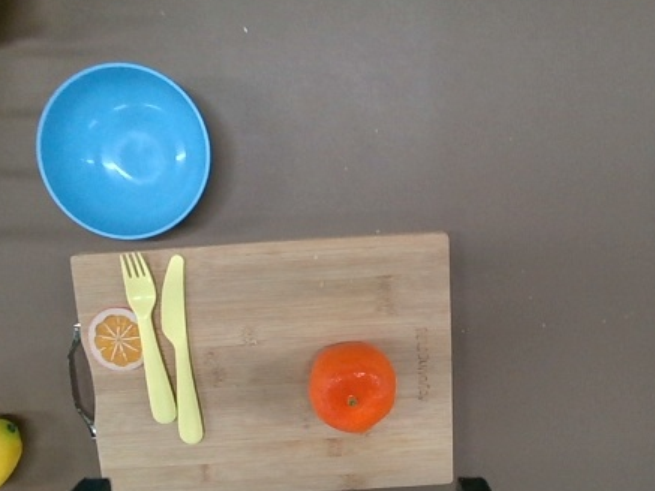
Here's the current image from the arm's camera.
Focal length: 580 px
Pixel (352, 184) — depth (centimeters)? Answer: 50.9 centimeters, roughly.
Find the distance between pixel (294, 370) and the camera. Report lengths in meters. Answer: 0.517 meters or so.
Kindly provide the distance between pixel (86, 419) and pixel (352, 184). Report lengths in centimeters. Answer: Approximately 32.8 centimeters.
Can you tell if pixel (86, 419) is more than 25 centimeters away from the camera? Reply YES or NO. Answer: YES
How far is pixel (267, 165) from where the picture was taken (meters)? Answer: 0.505 meters or so.
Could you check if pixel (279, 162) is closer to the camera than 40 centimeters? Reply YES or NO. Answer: NO
